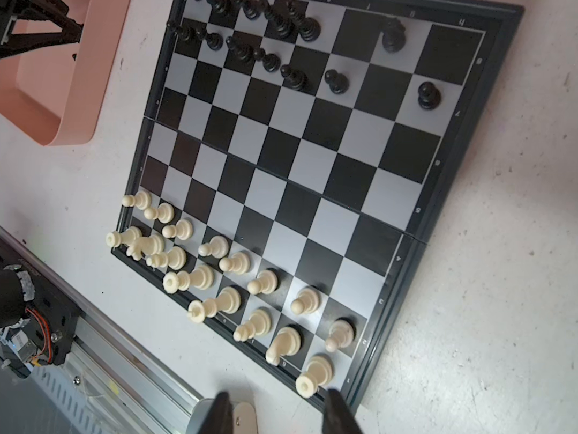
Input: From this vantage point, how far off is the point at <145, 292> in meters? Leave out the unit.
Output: 0.347
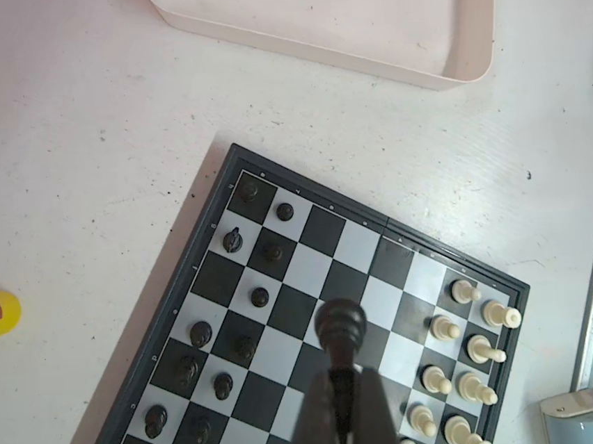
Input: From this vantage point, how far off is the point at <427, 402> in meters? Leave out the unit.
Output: 0.344
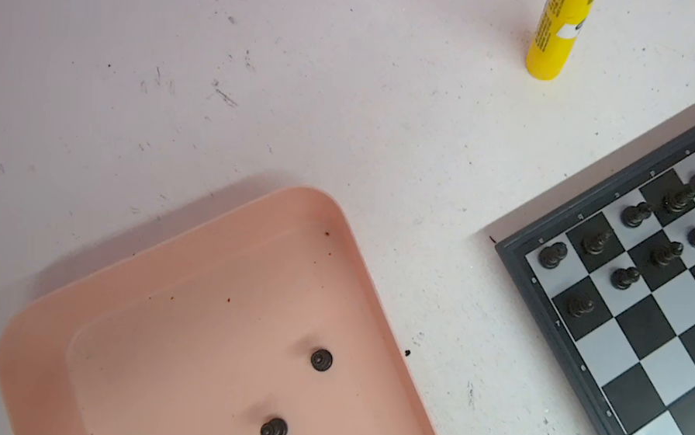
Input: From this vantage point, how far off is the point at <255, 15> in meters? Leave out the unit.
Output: 0.380
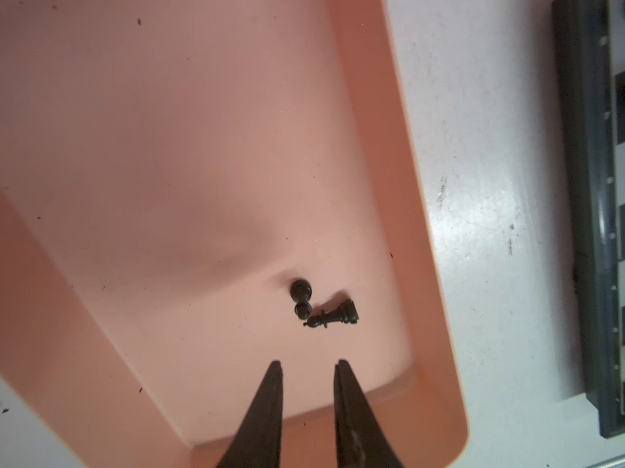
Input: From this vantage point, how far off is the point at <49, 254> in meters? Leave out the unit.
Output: 0.133
